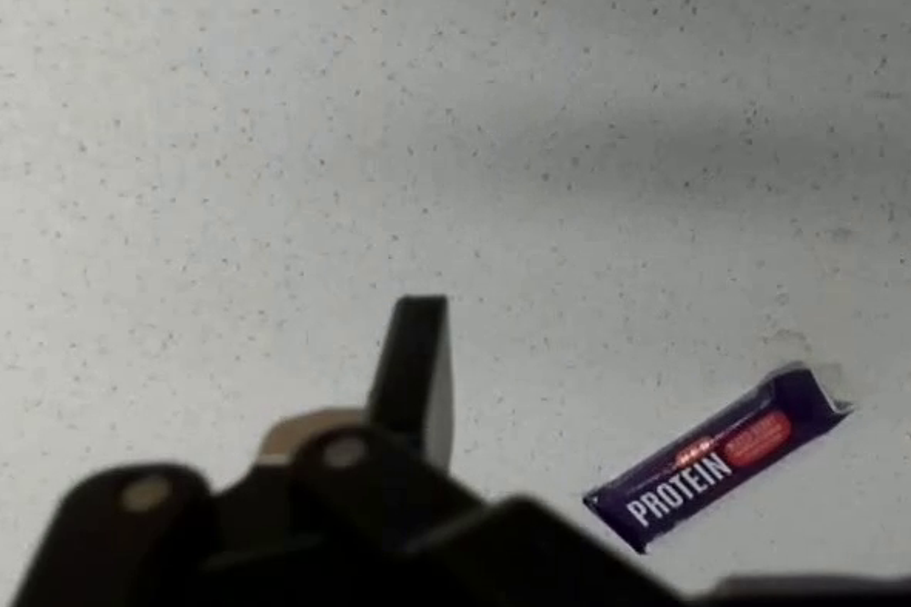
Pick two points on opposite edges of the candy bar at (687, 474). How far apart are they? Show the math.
Actual size ≈ 13.4 cm
Edges: (609, 526), (821, 388)
Size in the image = √((821 − 609)² + (526 − 388)²) = 253 px
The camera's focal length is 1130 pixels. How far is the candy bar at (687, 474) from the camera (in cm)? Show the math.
Depth = focal length × actual size / size in the image = 1130 × 13.4 / 253 = 59.8 cm
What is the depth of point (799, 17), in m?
0.48
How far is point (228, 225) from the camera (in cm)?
51.2
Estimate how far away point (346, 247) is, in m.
0.52
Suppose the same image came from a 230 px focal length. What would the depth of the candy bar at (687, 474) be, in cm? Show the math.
Depth = focal length × actual size / size in the image = 230 × 13.4 / 253 = 12.2 cm
